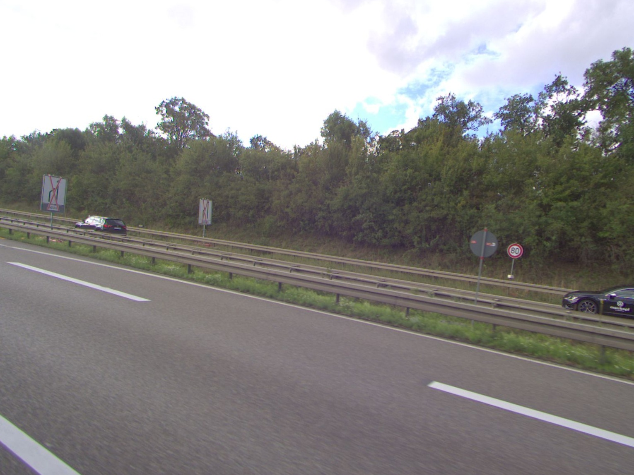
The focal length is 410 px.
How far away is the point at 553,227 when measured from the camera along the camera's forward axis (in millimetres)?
22798

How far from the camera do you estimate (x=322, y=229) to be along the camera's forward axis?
3181 cm

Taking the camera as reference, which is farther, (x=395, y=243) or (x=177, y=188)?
(x=177, y=188)

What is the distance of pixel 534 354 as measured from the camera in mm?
7810

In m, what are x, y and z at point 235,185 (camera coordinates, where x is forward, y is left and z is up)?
(38.72, 7.60, 4.65)

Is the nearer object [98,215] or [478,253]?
[478,253]

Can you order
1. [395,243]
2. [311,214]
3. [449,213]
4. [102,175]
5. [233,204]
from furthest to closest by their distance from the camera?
[102,175] → [233,204] → [311,214] → [395,243] → [449,213]

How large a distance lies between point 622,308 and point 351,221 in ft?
57.5

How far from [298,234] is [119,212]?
21853mm

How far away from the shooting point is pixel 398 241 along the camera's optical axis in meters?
27.4

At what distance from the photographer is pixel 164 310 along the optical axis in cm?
773

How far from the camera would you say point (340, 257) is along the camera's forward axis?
2624 cm

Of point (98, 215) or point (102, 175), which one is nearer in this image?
point (98, 215)

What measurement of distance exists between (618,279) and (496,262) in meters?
6.16

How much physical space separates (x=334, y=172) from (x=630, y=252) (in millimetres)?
21146

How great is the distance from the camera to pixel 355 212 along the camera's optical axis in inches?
1170

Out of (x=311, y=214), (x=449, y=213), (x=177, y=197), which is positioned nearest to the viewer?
(x=449, y=213)

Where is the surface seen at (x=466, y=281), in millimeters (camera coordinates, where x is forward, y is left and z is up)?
(22513, -8398, -2354)

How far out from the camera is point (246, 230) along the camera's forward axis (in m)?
35.1

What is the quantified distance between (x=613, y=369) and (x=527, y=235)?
1732 centimetres

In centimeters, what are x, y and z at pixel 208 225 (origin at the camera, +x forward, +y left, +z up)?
(3724, 974, 99)

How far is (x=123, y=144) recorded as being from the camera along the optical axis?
175ft

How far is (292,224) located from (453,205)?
13.3 metres
